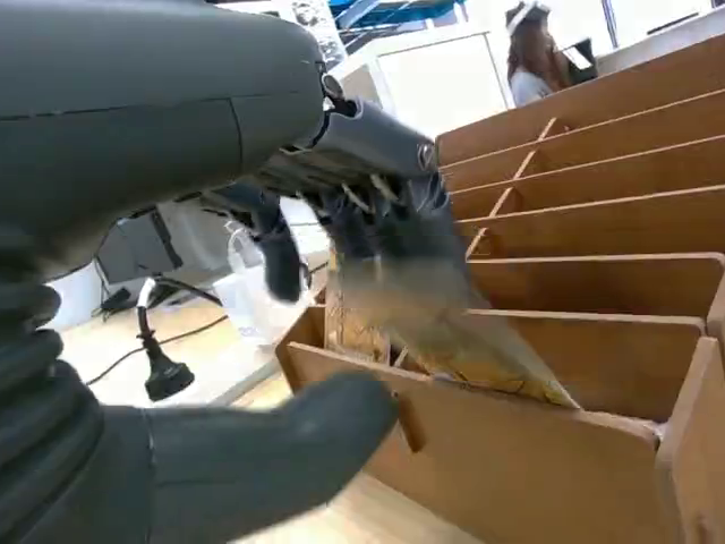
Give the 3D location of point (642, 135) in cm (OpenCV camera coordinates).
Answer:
(11.6, -5.7, 19.3)

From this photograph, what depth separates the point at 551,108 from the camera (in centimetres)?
24.8

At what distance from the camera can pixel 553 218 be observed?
0.184m

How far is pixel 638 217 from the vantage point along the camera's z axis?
0.157 meters

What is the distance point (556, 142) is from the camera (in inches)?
8.81

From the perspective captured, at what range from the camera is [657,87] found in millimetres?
206

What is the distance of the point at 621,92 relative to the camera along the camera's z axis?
21.9cm

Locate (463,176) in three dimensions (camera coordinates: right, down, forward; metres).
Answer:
(0.057, -0.054, 0.270)

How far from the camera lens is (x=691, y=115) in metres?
0.177

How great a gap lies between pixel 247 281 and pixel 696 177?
0.290 metres

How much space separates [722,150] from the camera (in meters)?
0.153

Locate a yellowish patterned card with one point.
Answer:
(442, 333)

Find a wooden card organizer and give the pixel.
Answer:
(634, 227)
